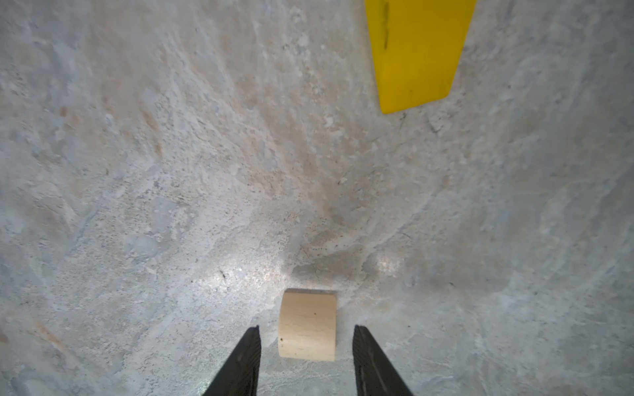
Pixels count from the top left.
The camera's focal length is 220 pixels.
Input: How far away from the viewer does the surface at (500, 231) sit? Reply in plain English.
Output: Relative to the camera, the surface at (500, 231) sits at a depth of 0.109 m.
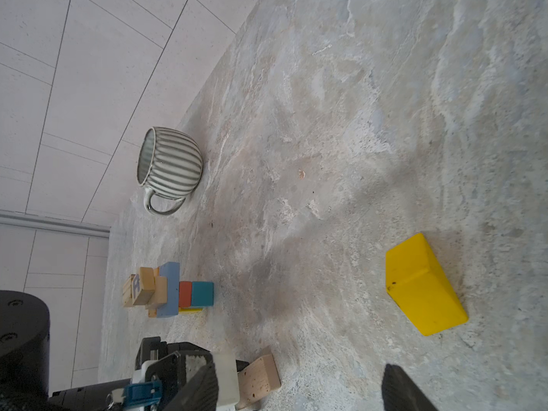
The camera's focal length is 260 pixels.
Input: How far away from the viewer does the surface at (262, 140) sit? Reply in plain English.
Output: Relative to the camera, the surface at (262, 140) sits at a depth of 0.340 m.
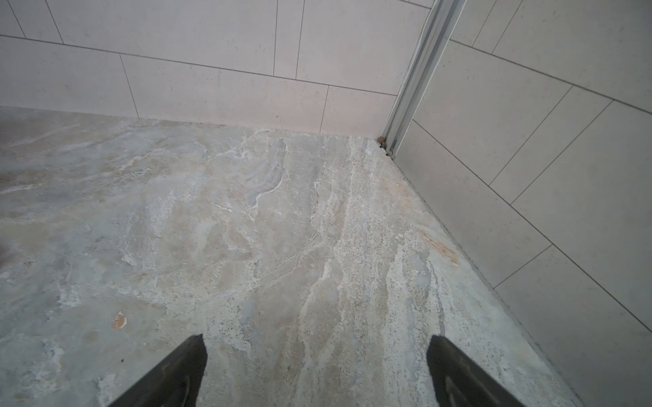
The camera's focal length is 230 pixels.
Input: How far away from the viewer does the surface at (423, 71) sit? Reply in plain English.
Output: Relative to the camera, the surface at (423, 71) sits at a depth of 0.403 m.
